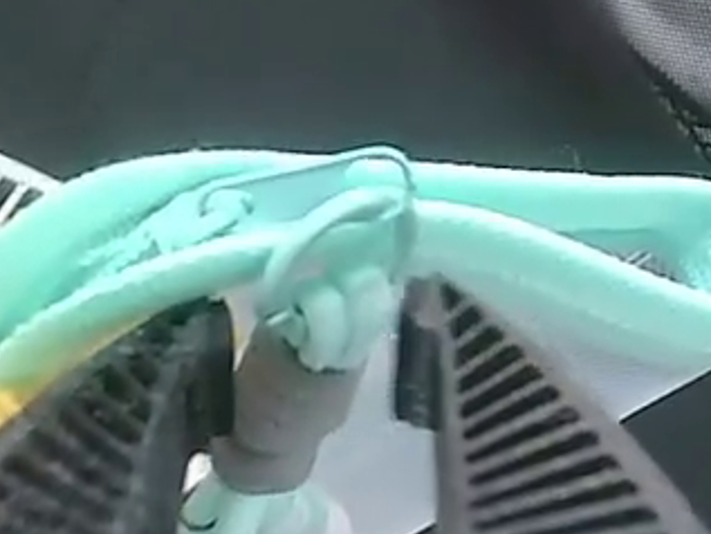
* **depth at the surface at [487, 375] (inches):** 4.4
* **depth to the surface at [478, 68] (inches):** 19.2
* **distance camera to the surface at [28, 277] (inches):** 4.9
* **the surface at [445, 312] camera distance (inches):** 4.9
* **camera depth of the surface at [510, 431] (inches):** 4.1
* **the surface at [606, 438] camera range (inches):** 4.1
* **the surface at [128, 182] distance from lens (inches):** 4.7
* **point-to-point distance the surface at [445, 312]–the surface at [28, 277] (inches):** 2.0
